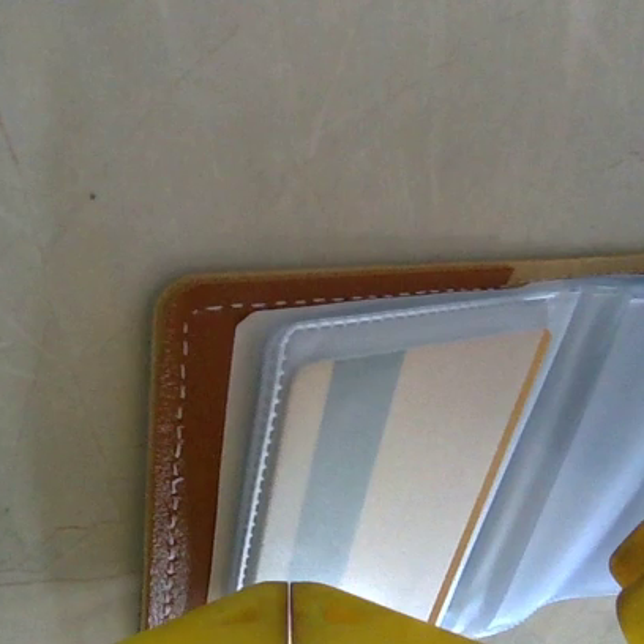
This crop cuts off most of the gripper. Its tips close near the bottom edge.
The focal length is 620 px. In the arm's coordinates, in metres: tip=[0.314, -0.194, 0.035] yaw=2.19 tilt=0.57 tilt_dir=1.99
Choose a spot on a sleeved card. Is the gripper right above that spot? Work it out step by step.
Sleeved card: pixel (396, 458)
Spot straight below the gripper: (261, 578)
Error right in the image ≈ 0.025 m
Error up in the image ≈ 0.014 m
Image right, in the arm's axes = (cos(yaw), sin(yaw)) = (cos(2.19), sin(2.19)) = (-0.580, 0.814)
Image up, in the arm's axes = (-sin(yaw), cos(yaw)) = (-0.814, -0.580)
Move = error right * image right + error up * image up = 0.025 * (-0.580, 0.814) + 0.014 * (-0.814, -0.580) = (-0.026, 0.012) m
Goal = tip + move = (0.314, -0.194) + (-0.026, 0.012) = (0.288, -0.182) m
Distance to move = sqrt((-0.026)^2 + 0.012^2) = 0.029 m
Lined up (within 0.02 m)? 0.029 >= 0.02, so no
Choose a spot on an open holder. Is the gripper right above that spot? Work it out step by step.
Open holder: pixel (171, 458)
Spot straight below the gripper: (261, 578)
Error right in the image ≈ -0.010 m
Error up in the image ≈ 0.027 m
Image right, in the arm's axes = (cos(yaw), sin(yaw)) = (cos(2.19), sin(2.19)) = (-0.580, 0.814)
Image up, in the arm's axes = (-sin(yaw), cos(yaw)) = (-0.814, -0.580)
Move = error right * image right + error up * image up = -0.010 * (-0.580, 0.814) + 0.027 * (-0.814, -0.580) = (-0.016, -0.024) m
Goal = tip + move = (0.314, -0.194) + (-0.016, -0.024) = (0.298, -0.218) m
Distance to move = sqrt((-0.016)^2 + (-0.024)^2) = 0.029 m
Lined up (within 0.02 m)? 0.029 >= 0.02, so no
